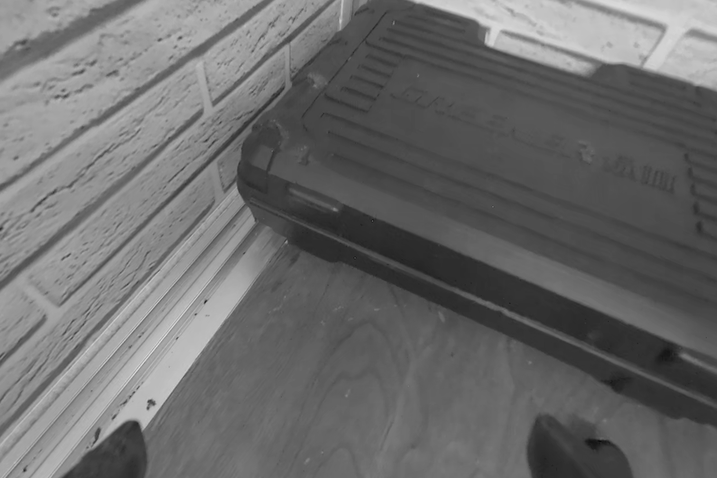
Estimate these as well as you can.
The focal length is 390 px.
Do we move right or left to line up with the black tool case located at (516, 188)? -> right
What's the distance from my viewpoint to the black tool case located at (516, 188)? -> ~10 inches
